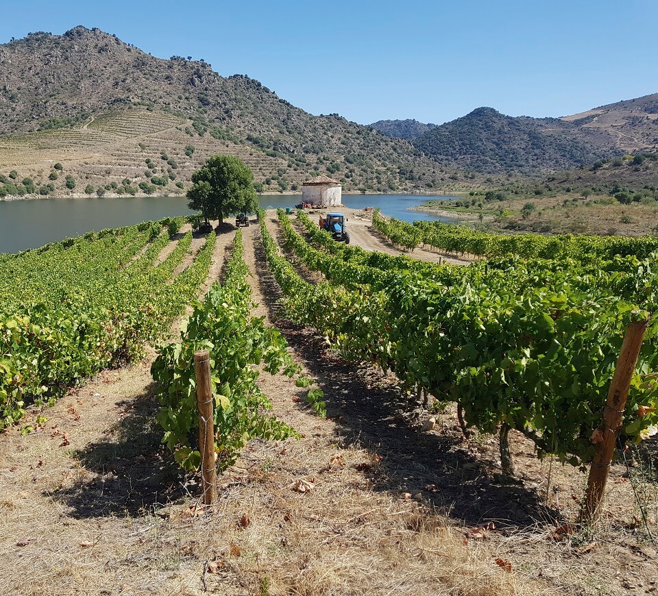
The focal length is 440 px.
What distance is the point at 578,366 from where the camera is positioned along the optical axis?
396 centimetres

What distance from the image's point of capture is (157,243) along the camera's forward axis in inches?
1410

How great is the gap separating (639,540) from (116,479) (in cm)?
516

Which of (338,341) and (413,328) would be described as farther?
(338,341)

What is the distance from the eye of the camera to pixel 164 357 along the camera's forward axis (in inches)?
203

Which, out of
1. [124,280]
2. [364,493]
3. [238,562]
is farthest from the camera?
[124,280]

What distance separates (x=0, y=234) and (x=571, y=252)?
5688 cm

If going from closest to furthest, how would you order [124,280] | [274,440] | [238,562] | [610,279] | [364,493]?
1. [238,562]
2. [364,493]
3. [274,440]
4. [610,279]
5. [124,280]

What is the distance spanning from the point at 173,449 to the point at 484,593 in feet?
13.4

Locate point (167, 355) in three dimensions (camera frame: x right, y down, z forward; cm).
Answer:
(-176, 62, 476)

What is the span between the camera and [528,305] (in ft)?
15.2

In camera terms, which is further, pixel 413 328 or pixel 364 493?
pixel 413 328

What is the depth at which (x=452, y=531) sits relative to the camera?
385 cm

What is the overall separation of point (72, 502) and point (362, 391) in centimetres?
465

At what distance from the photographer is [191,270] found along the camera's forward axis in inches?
855

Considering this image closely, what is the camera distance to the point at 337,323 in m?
10.0

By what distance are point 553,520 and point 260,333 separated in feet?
11.7

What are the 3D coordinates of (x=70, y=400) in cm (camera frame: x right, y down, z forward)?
(-459, 182, 773)

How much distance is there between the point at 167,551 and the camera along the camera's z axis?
365cm

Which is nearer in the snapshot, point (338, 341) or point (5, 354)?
point (5, 354)

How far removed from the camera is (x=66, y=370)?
300 inches

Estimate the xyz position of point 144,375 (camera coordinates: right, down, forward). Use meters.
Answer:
(-3.85, 1.63, 9.12)

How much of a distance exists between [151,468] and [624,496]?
5.09 m
